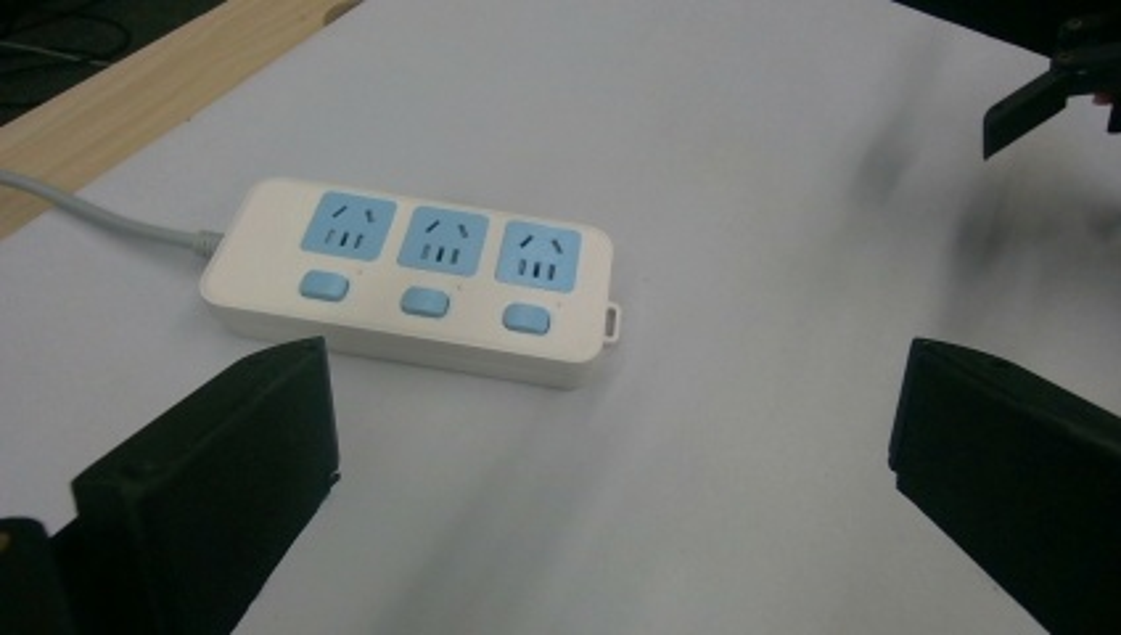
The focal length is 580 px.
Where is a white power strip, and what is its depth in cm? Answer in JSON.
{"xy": [442, 284], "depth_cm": 24.1}
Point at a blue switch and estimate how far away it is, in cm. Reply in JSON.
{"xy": [524, 316], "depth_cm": 23.5}
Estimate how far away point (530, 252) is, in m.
0.253
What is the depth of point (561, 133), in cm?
33.5
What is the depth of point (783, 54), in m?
0.395
